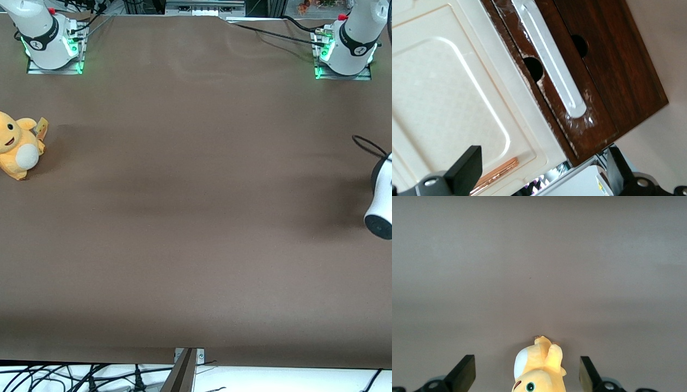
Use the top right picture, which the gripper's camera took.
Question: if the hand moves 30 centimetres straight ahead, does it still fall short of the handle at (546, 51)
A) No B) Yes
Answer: A

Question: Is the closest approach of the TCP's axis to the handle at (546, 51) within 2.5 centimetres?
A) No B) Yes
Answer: A

